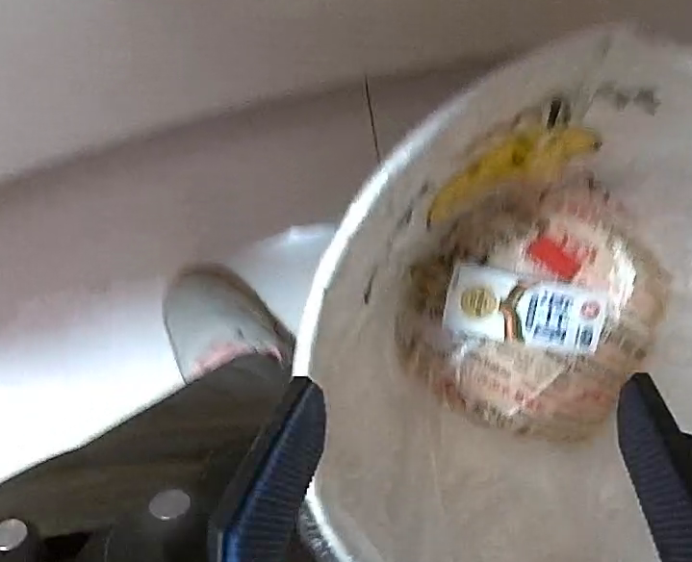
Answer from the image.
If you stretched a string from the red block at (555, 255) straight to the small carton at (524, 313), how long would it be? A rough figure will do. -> Just about 5 centimeters.
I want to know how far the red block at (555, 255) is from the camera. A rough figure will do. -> Somewhere near 44 centimeters.
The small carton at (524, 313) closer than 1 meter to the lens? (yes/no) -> yes
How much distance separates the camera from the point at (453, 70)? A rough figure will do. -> It's about 43 centimeters away.
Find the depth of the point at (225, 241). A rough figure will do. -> Depth: 47 centimeters.
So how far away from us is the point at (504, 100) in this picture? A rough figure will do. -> Somewhere near 20 centimeters.
